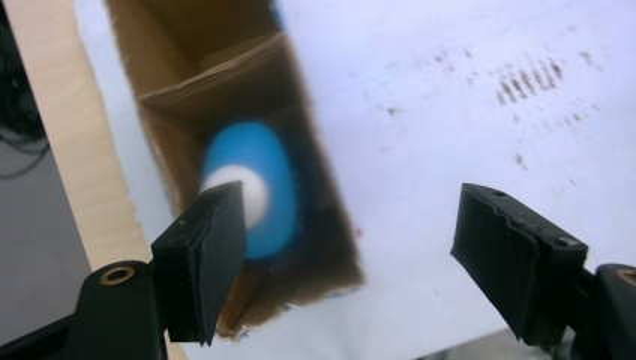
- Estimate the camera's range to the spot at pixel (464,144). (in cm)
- 34.6cm
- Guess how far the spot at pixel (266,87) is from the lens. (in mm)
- 259mm
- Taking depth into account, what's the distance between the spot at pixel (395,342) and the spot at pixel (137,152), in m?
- 0.356m
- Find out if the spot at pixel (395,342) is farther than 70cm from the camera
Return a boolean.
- false
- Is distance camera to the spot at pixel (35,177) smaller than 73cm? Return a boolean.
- false
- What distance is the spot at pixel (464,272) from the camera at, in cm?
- 34.2cm
